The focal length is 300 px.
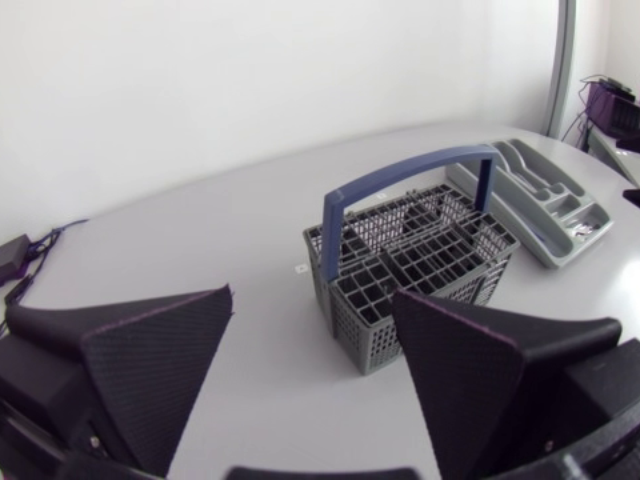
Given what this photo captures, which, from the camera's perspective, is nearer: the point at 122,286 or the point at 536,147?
the point at 122,286

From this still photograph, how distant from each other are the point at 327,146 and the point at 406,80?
30.2 cm

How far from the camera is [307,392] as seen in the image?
320 mm

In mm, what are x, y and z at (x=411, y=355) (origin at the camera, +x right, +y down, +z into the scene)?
(29, 38, 90)

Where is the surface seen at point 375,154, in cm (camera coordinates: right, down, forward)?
(13.8, -21.3, 72.2)

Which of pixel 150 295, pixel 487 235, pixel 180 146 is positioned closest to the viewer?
pixel 487 235

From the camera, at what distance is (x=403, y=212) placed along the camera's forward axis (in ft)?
1.228

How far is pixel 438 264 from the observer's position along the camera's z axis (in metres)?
0.297

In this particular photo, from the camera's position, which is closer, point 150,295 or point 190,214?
point 150,295

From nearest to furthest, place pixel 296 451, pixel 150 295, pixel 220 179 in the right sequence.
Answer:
pixel 296 451 → pixel 150 295 → pixel 220 179

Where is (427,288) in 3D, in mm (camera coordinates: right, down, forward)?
(104, 48, 279)

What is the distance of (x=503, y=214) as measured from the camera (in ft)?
1.534

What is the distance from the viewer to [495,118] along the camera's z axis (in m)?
0.977

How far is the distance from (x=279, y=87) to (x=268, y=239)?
1.228 ft

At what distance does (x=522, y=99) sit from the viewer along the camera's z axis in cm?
97.2

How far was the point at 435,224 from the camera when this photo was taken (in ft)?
1.103

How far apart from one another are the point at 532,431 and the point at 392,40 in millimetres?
844

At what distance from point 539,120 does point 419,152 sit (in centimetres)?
97.0

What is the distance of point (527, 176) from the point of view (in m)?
0.582

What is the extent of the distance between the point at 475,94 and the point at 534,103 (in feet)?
1.537

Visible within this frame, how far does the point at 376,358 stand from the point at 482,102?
101.1 centimetres

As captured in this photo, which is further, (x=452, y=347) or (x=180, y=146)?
(x=180, y=146)

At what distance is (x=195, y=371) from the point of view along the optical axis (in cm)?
8.0
